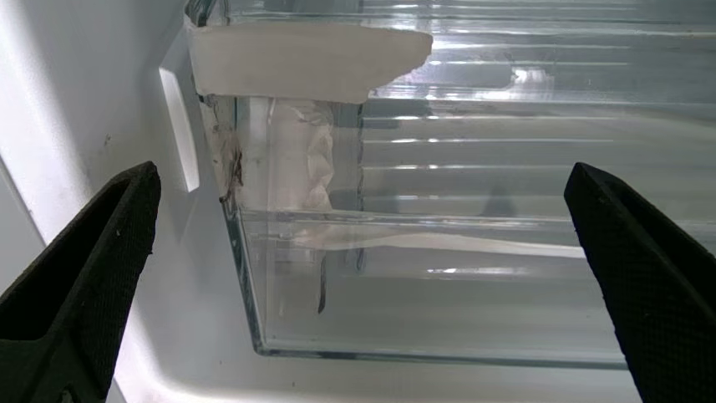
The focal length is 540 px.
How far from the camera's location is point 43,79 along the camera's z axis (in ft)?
0.400

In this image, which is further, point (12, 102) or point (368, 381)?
point (368, 381)

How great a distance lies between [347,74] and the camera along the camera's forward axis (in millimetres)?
137

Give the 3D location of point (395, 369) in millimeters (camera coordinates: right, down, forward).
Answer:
(15, 68, 220)

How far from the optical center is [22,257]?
15.2cm

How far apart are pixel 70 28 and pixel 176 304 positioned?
4.35 inches

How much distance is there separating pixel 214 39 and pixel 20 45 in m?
0.043

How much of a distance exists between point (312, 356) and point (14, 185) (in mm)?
129

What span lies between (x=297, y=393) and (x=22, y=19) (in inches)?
6.37

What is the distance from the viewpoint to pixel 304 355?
0.219 m

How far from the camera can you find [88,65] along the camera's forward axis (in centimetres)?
13.3

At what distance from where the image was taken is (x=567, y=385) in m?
0.221

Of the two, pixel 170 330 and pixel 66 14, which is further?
pixel 170 330

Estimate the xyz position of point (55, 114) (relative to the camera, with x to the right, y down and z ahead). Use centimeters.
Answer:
(-7.5, -2.1, 12.8)

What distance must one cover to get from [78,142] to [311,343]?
0.124 metres

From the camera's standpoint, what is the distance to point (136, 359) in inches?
7.72

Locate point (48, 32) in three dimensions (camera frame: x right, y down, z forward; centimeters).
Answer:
(-7.2, -3.9, 11.9)

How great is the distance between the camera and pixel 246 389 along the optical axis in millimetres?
214

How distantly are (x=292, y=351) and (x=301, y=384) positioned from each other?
0.013m

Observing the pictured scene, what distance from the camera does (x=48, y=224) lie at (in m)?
0.146

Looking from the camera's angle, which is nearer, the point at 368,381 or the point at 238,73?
the point at 238,73
